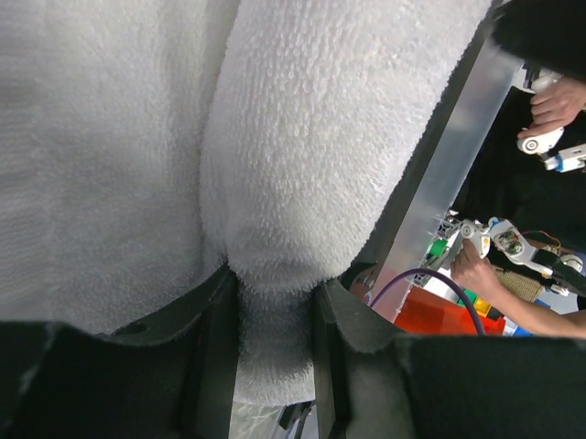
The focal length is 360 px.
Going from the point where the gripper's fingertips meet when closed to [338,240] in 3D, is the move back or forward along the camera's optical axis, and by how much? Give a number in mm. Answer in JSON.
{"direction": "back", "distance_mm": 36}

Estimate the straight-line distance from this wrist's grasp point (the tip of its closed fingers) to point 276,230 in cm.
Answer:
4.5

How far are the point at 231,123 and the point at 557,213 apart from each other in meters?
1.044

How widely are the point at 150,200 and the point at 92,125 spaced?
0.031m

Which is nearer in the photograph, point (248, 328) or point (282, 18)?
point (282, 18)

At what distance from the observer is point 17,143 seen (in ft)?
0.256

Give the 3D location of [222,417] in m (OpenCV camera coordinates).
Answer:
(-0.019, 0.054, 0.099)

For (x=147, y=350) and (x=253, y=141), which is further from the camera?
(x=253, y=141)

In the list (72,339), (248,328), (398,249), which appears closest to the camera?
(72,339)

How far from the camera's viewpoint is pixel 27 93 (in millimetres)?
75

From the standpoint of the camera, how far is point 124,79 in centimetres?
9.0

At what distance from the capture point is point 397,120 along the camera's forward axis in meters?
0.100

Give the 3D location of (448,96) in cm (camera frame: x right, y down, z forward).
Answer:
(14.5, -11.6, 33.0)

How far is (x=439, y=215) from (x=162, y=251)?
630mm

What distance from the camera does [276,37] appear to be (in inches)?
3.58

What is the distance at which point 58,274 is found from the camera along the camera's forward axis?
0.100 meters

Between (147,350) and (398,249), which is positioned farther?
(398,249)

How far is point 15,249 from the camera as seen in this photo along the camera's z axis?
0.088 metres

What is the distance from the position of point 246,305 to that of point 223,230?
2.6 cm

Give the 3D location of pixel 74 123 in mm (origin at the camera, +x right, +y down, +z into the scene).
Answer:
(-52, -24, 86)

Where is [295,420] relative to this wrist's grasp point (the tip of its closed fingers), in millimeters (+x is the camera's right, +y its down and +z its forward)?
(10, 202, 245)

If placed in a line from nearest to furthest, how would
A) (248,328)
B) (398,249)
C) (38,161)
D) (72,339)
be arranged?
(72,339), (38,161), (248,328), (398,249)

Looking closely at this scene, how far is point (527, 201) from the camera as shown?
919 millimetres

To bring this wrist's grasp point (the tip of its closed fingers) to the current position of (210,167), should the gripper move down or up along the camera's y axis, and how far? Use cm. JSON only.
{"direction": "up", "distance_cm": 3.5}

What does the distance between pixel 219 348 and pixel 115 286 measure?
49 mm

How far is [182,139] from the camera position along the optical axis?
4.49 inches

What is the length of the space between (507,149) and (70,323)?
3.445ft
